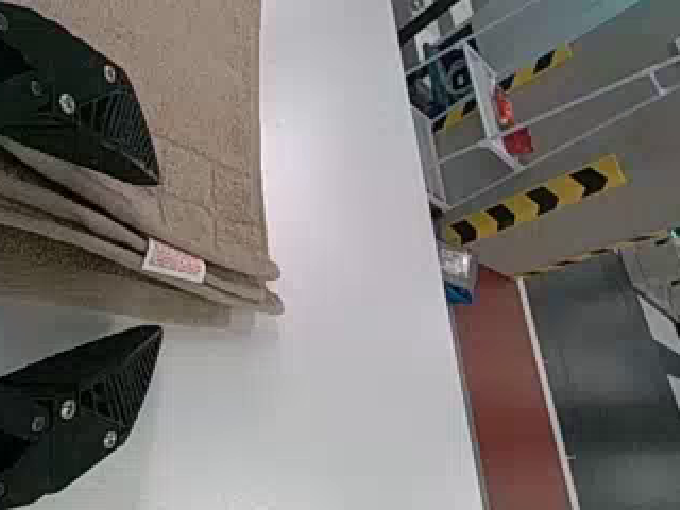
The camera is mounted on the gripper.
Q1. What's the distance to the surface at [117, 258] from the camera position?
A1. Approximately 19.2 centimetres.

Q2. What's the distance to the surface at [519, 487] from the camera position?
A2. Approximately 217.5 centimetres.

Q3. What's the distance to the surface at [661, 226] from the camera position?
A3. Approximately 223.3 centimetres.

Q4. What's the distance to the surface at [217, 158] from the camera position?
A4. Approximately 25.6 centimetres.

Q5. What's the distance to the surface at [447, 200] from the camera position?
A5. Approximately 227.7 centimetres.

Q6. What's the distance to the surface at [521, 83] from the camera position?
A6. Approximately 217.9 centimetres.

